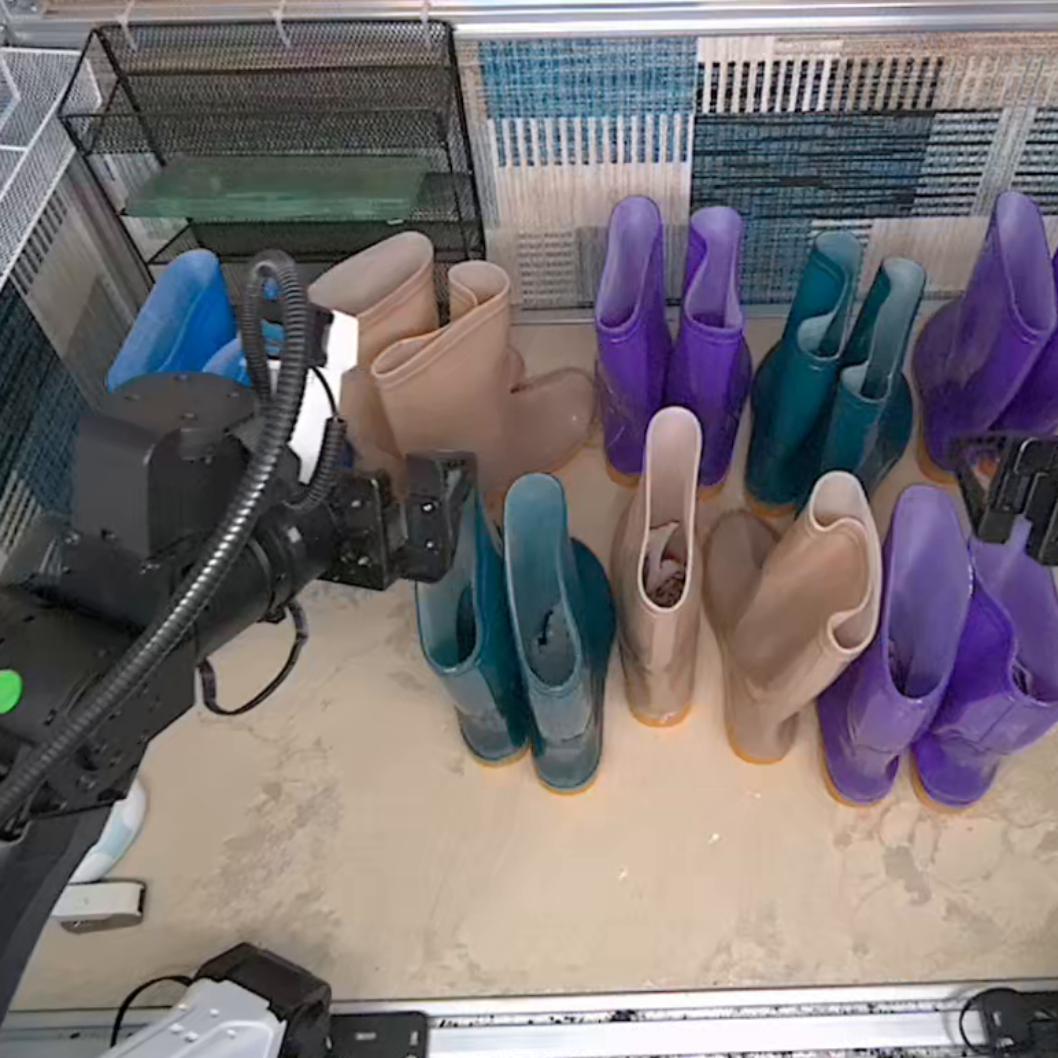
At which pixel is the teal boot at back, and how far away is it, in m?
(796, 369), 0.850 m
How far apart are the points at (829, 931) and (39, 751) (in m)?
0.645
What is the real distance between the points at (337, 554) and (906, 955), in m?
0.570
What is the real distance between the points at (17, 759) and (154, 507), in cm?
9.8
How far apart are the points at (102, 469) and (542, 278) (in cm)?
85.7
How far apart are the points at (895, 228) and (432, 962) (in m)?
0.883
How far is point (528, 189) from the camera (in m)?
1.144
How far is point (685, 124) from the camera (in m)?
1.083
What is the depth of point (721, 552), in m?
0.990
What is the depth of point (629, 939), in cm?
80.9
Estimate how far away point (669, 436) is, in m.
0.802
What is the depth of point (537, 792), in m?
0.874
